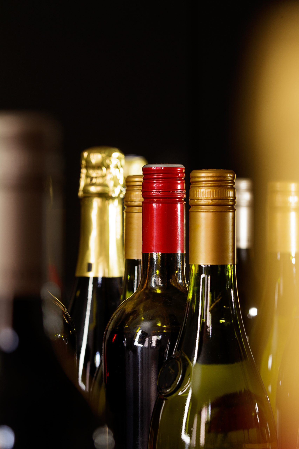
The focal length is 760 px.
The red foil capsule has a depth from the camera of fifty centimetres.
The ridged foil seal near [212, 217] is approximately three centimetres in width.
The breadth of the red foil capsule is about three centimetres.
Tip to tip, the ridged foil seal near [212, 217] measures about six centimetres.
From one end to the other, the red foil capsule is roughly six centimetres.
